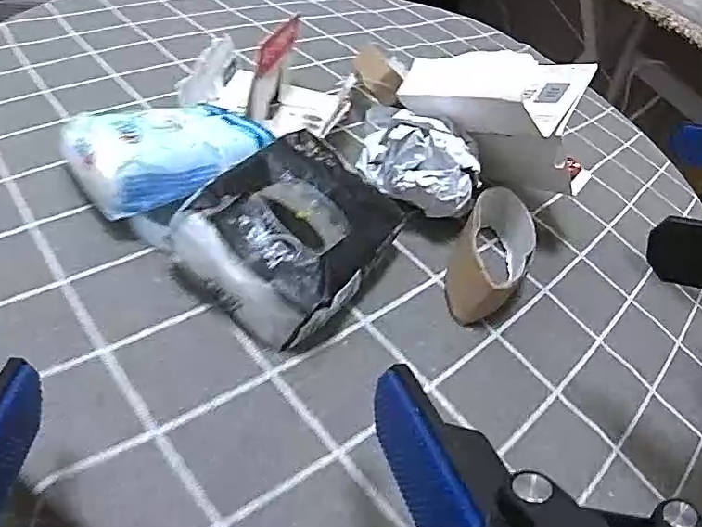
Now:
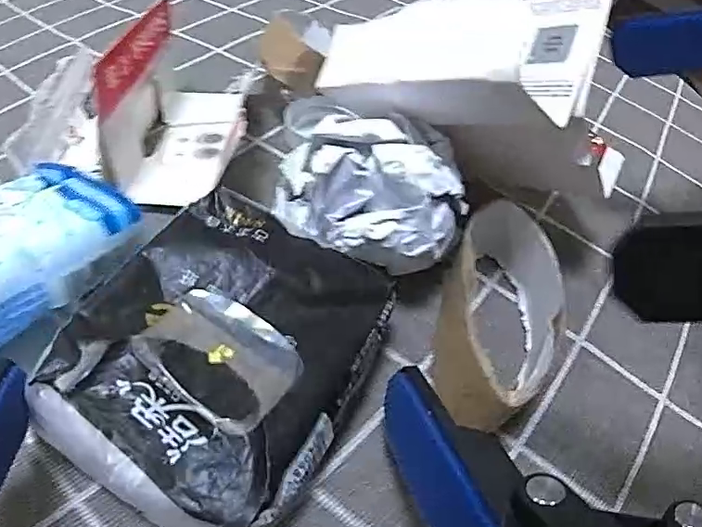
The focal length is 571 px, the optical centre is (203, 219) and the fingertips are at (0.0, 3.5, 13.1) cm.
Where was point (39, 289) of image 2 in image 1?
[215, 167]
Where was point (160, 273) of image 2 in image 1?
[270, 166]
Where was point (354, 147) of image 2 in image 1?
[419, 127]
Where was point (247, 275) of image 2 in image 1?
[322, 180]
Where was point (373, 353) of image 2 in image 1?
[390, 247]
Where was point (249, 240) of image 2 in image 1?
[323, 163]
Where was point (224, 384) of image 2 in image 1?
[304, 229]
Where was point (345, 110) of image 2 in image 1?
[412, 112]
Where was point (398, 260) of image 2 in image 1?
[433, 204]
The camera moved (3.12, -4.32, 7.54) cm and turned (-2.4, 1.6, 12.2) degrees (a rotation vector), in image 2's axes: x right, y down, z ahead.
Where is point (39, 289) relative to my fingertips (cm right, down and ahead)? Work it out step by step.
Same point in image 1: (215, 167)
Lens distortion: small
Without the rotation = (215, 167) rotated by (2.4, -1.6, -12.2) degrees = (185, 143)
Parallax in x = 185 - 39 = 146 px
Pixels from centre = 185 - 203 = -18 px
Depth = (focal length * move right - pixels from centre * move ahead) / parallax = (571 * 3.12 - (-18) * 7.54) / 146 = (1781.52 - (-135.72)) / 146 = 1917.24 / 146 = 13.1 cm
Right of the camera = (x - centre x) * depth / focal length = (39 - 203) * 13.1 / 571 = -3.8 cm
Down from the camera = (y - centre y) * depth / focal length = (289 - 219) * 13.1 / 571 = 1.6 cm
From the fingertips = (right, down, depth) - fingertips = (-3.8, 1.6, 13.1) - (0.0, 3.5, 13.1) = (-3.8, -1.9, 0.0) cm
Would the fingertips close on that exact spot? maybe
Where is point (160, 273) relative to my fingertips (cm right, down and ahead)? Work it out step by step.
Same point in image 1: (270, 166)
Lens distortion: small
Without the rotation = (270, 166) rotated by (2.4, -1.6, -12.2) degrees = (239, 131)
Parallax in y = 131 - 273 = -142 px
Pixels from centre = 131 - 219 = -88 px
Depth = (focal length * move down - pixels from centre * move ahead) / parallax = (571 * (-4.32) - (-88) * 7.54) / (-142) = (-2466.72 - (-663.52)) / (-142) = -1803.2 / (-142) = 12.7 cm
Right of the camera = (x - centre x) * depth / focal length = (160 - 203) * 12.7 / 571 = -1.0 cm
Down from the camera = (y - centre y) * depth / focal length = (273 - 219) * 12.7 / 571 = 1.2 cm
From the fingertips = (right, down, depth) - fingertips = (-1.0, 1.2, 12.7) - (0.0, 3.5, 13.1) = (-1.0, -2.3, -0.4) cm
Would the fingertips close on that exact spot? no
